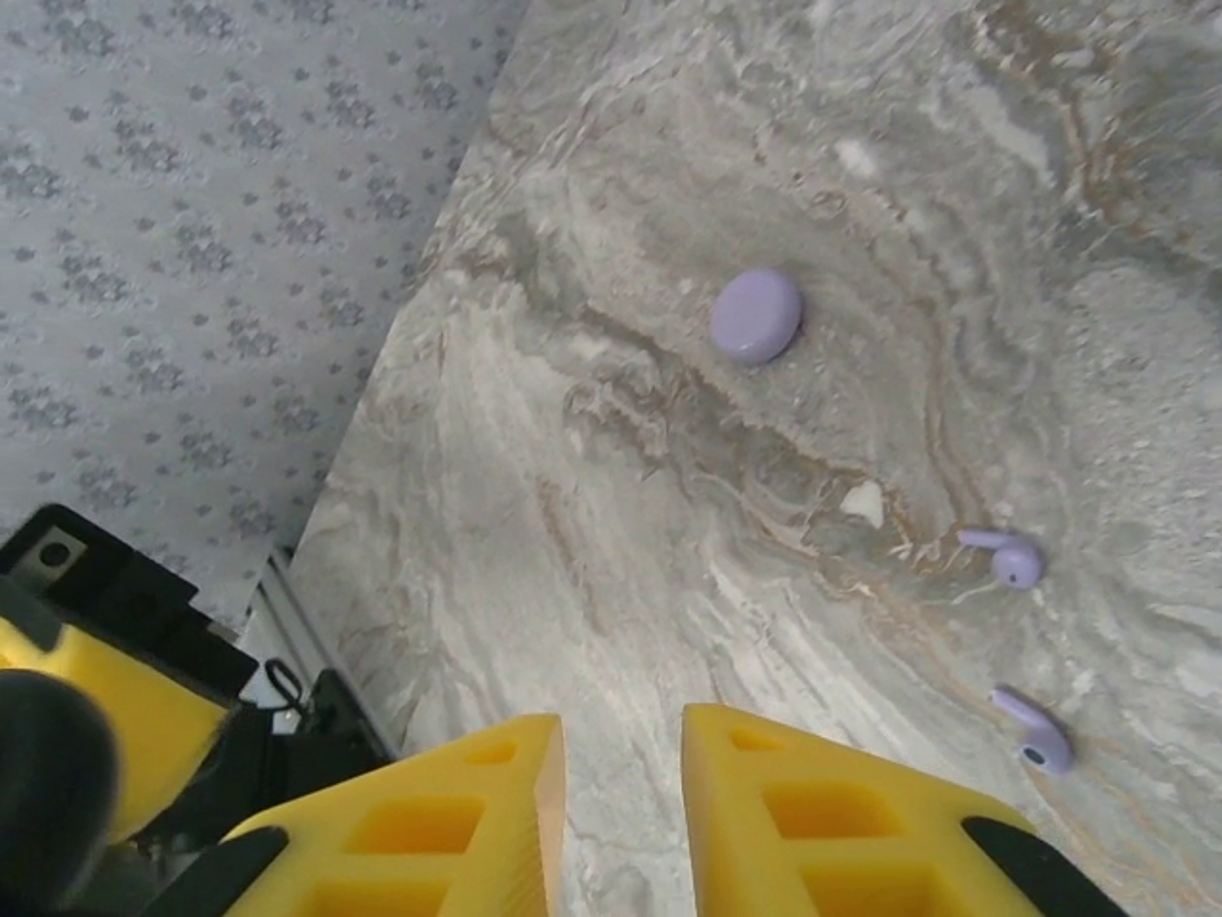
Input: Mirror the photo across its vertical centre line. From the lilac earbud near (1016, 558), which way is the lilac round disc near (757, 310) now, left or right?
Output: right
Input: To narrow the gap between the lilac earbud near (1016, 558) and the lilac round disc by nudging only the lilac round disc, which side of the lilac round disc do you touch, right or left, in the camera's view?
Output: left
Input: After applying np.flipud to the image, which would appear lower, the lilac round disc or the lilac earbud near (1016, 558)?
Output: the lilac round disc
